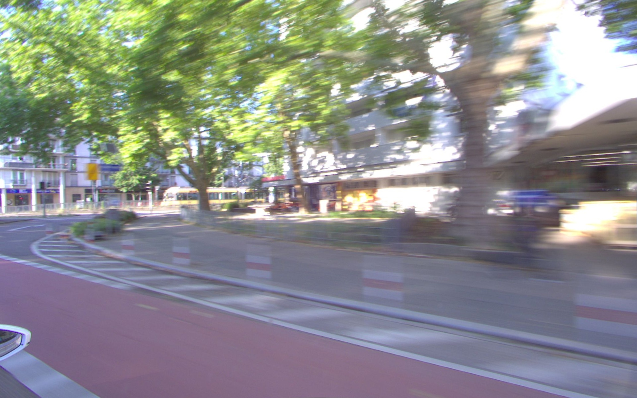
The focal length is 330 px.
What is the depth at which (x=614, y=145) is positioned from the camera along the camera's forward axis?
36.4ft

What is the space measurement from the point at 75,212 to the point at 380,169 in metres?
32.2

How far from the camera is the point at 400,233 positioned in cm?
995

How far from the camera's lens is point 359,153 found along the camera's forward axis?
27949 mm

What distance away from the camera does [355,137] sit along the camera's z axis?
2953 centimetres

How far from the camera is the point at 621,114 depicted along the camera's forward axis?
6.50 m

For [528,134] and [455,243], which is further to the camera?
[528,134]

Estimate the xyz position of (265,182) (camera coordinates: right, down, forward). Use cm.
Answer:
(-641, -259, 3908)

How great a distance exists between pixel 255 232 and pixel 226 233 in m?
1.77

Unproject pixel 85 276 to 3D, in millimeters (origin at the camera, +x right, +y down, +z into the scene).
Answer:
(-4921, 1439, 6863)

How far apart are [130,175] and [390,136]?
53.5 metres

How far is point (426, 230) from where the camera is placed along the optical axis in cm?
1098

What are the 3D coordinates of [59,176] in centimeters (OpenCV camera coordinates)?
(-4743, -506, 5962)

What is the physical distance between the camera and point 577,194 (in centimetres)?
1183

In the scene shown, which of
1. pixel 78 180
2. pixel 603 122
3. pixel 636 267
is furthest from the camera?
pixel 78 180

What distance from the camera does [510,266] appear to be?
5631 mm

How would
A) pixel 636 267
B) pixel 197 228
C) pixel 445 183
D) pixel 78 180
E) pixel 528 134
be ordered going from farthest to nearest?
pixel 78 180 > pixel 445 183 > pixel 197 228 > pixel 528 134 > pixel 636 267

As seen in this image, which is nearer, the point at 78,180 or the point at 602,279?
the point at 602,279

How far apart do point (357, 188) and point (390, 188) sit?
4092 millimetres

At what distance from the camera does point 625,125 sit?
280 inches

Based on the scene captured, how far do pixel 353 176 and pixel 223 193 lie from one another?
38.1 m

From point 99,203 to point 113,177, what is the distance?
999cm

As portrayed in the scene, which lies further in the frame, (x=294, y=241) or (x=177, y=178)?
(x=177, y=178)
